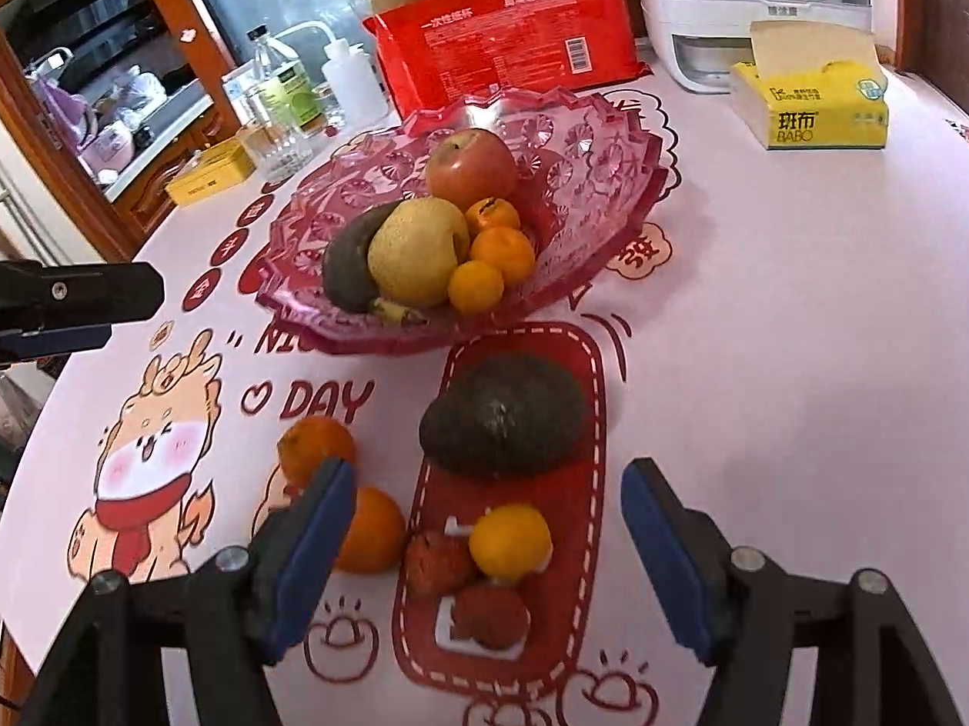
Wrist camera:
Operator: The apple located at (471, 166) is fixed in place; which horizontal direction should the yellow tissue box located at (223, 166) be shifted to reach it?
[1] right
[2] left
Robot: 1
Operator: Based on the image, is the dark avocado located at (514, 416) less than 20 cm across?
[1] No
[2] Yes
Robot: 2
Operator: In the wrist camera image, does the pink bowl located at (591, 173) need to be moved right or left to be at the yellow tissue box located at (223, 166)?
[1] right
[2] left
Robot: 2
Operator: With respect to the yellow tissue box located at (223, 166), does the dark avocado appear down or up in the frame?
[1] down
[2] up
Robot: 1
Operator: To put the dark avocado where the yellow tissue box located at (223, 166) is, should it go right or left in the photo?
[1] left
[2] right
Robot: 1
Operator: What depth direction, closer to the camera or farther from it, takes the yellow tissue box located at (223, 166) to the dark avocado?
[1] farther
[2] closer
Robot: 2
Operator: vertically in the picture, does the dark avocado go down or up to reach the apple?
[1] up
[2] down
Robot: 1
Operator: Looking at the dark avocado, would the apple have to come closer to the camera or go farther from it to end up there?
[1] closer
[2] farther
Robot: 1
